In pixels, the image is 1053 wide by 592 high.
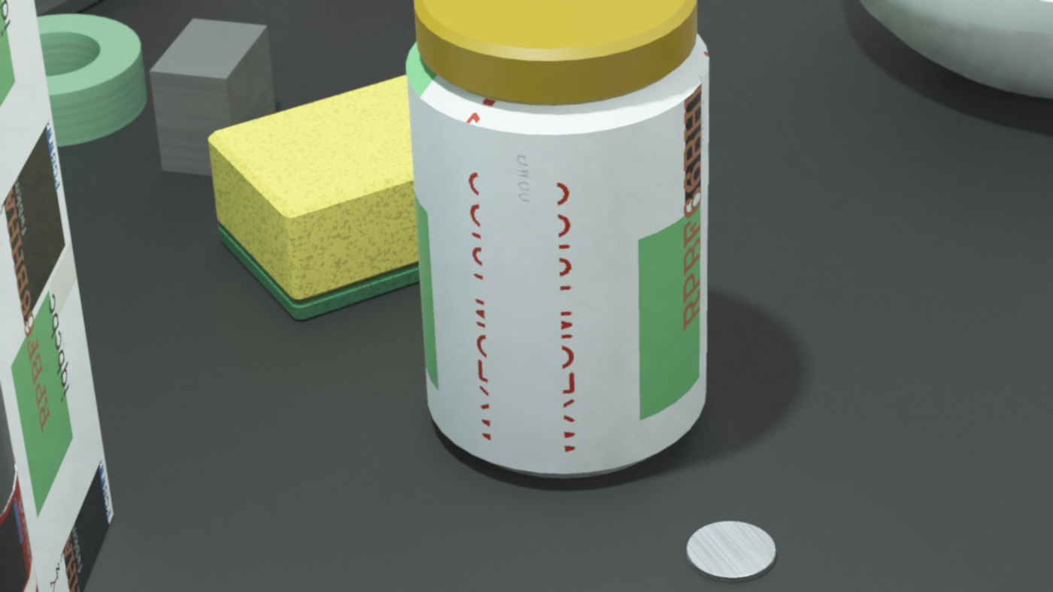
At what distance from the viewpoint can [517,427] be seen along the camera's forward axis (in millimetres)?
637

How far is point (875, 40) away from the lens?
0.85 metres

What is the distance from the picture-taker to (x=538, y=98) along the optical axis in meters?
0.59

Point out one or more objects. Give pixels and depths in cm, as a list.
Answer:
- jar (561, 227): 60.2 cm

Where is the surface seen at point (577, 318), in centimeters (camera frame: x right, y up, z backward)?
(1.3, -0.6, -61.7)

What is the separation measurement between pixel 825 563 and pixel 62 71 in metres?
0.35

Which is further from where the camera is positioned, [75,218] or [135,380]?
[75,218]

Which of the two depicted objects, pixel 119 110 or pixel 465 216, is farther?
pixel 119 110

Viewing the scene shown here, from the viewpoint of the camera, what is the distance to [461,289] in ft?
2.05

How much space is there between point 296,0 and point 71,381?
31.9 centimetres

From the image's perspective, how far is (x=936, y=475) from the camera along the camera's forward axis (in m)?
0.65

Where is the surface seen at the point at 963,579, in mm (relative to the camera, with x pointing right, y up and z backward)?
(107, -70, -611)

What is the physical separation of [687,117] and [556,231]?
0.139 feet

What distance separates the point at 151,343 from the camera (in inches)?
27.97

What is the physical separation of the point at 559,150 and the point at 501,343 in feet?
0.20

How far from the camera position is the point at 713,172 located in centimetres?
78.1

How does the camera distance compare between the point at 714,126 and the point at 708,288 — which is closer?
the point at 708,288

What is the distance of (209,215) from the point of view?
769 millimetres
